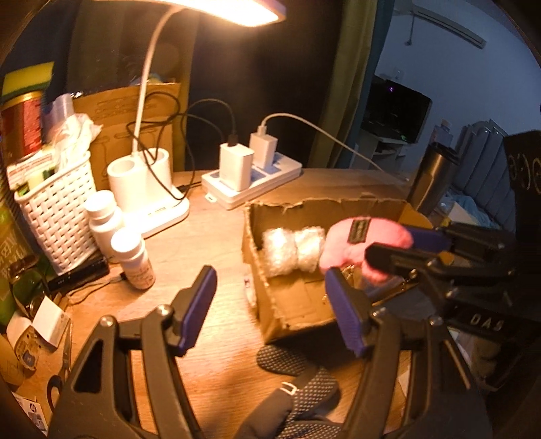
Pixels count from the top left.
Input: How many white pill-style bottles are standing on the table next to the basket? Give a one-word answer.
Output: Two
Input: Tell which is farther away: the dark TV screen located at (394, 111) or the dark dotted cloth located at (298, 382).
Output: the dark TV screen
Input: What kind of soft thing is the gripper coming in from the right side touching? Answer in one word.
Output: Plush
Input: In this picture, how far from the camera is point (268, 264)?
Output: 20.3 cm
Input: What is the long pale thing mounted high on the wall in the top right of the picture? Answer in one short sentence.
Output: It is a wall-mounted air conditioner.
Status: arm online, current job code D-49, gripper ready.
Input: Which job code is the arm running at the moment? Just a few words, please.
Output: Job code D-49
Input: The dark dotted cloth located at (298, 382) and the white desk lamp located at (149, 189): distance?
Output: 26.9 cm
